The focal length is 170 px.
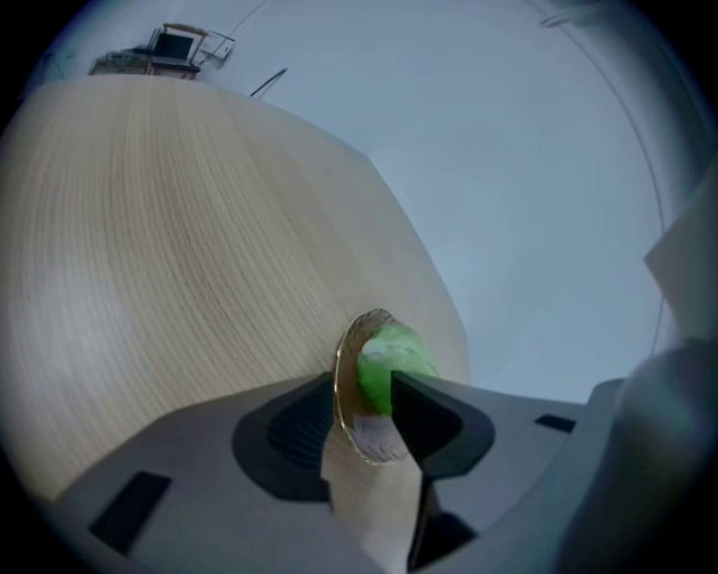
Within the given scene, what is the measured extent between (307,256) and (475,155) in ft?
2.500

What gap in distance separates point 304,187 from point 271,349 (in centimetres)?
21.7

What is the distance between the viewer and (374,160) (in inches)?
26.07

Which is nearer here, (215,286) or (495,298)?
(215,286)

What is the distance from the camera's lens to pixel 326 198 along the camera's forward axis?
253mm

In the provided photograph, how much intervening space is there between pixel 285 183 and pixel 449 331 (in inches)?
22.34

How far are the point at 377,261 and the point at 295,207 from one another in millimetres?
164

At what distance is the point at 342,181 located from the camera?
330 millimetres

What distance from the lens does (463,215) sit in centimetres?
60.8

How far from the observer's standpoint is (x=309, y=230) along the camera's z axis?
19.3cm

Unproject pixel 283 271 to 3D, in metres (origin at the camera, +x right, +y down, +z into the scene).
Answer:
(-0.067, -0.014, 0.145)

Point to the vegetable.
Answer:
[390, 358]

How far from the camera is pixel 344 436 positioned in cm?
12.5

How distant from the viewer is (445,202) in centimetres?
61.9

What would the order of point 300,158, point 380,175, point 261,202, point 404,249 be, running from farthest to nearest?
point 380,175 → point 404,249 → point 300,158 → point 261,202

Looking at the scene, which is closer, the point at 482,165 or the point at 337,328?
the point at 337,328

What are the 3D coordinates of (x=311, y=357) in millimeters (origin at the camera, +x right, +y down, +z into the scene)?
(-39, 58, 134)

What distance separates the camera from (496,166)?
0.473 metres
